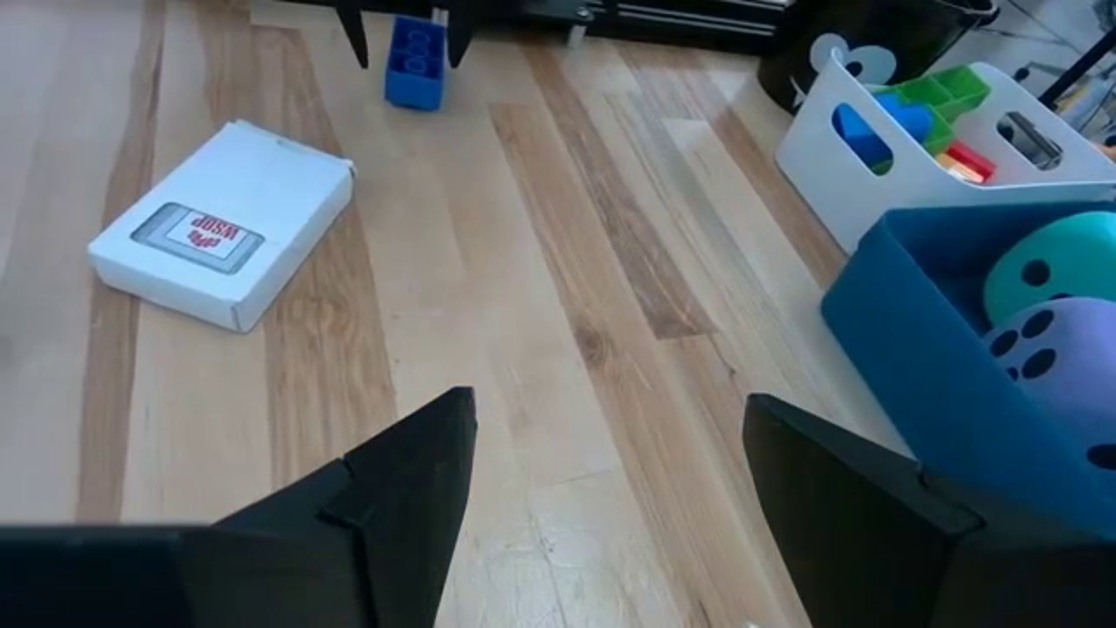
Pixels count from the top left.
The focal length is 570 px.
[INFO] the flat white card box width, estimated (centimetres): 6.7
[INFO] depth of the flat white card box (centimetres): 23.3
